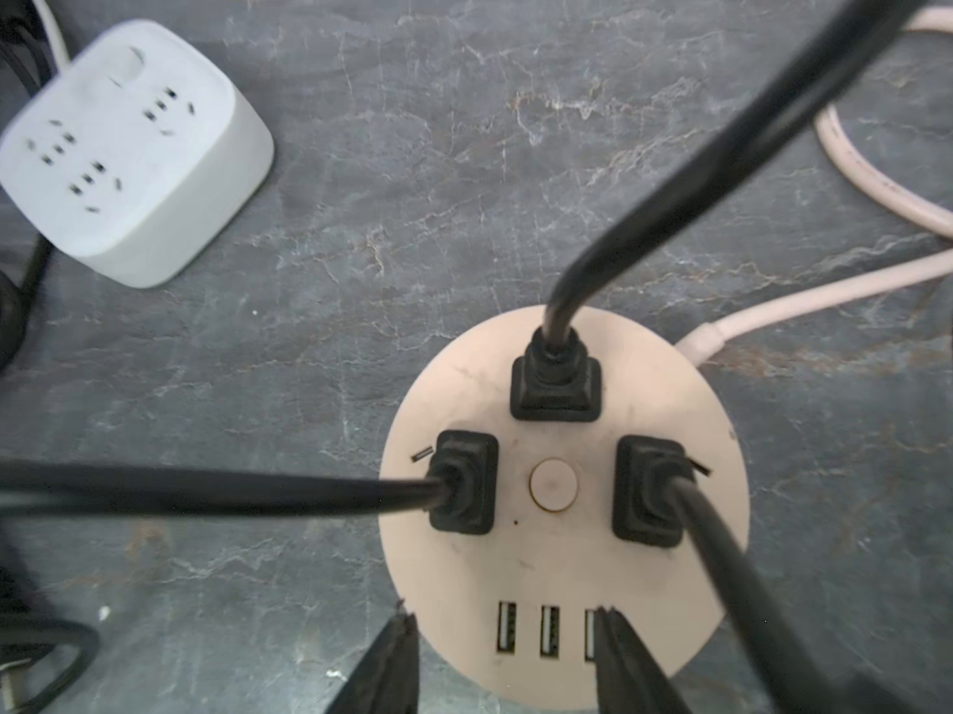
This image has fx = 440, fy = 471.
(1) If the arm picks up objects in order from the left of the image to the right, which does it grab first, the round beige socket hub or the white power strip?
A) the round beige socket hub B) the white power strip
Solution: B)
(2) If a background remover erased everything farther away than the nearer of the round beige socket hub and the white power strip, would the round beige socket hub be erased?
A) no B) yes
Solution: A)
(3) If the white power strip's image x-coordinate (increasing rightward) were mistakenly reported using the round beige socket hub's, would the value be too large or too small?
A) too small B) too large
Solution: B)
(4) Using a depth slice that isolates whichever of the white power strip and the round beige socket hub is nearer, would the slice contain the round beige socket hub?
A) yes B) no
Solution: A)
